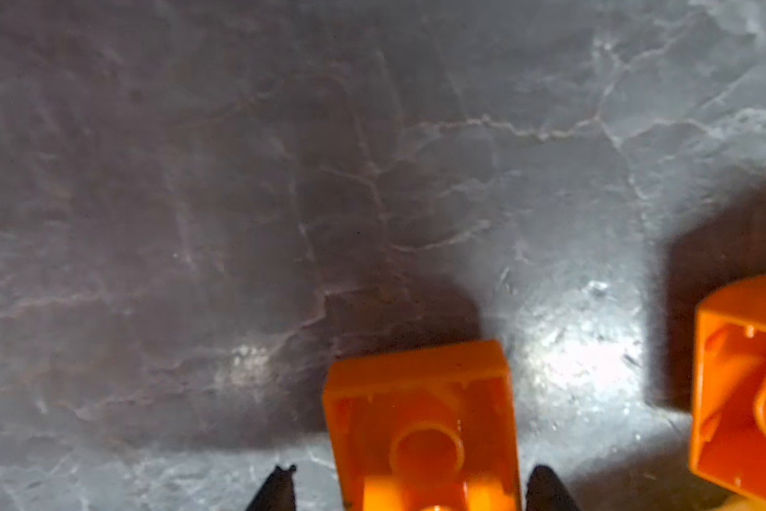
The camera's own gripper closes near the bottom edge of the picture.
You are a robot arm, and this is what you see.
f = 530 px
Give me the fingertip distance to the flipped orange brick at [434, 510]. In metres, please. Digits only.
0.008
